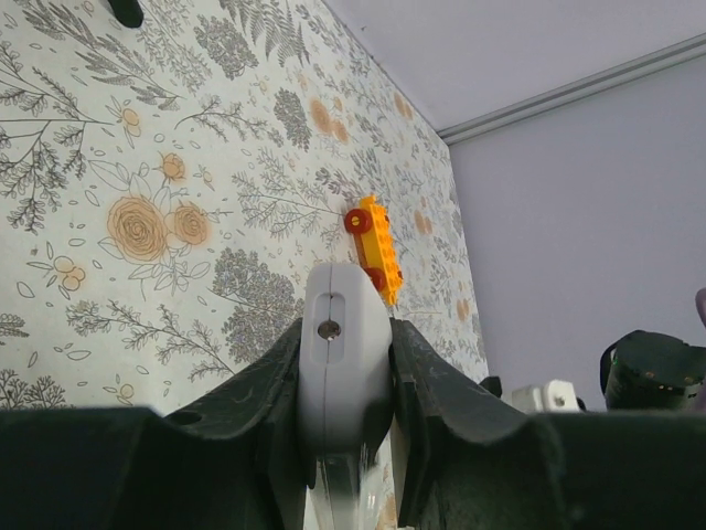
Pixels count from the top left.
Query: Report the depth value at the point at x=534, y=353. [m] Just the number.
Result: 0.859
Query: How far would I have to move to get from the point at x=534, y=353 to the point at x=384, y=257 in a straight line (m)? Just the number.
Result: 0.494
Query: Can you tell how much farther the camera is from the point at x=384, y=257 than from the point at x=276, y=352 (m)? Just the number.
Result: 0.392
Query: What is the depth value of the point at x=79, y=74 (m)? Just the number.
Result: 0.269
Query: What's the straight distance from the point at x=404, y=63 over to the point at x=79, y=74 (m)? Just the number.
Result: 0.602
Query: Depth-wise, which is further back, the point at x=354, y=469 or the point at x=345, y=115?
Result: point at x=345, y=115
Query: is the point at x=404, y=63 closer than 0.38 metres to the camera
Write 1 for yes and 0 for no.
Result: 0
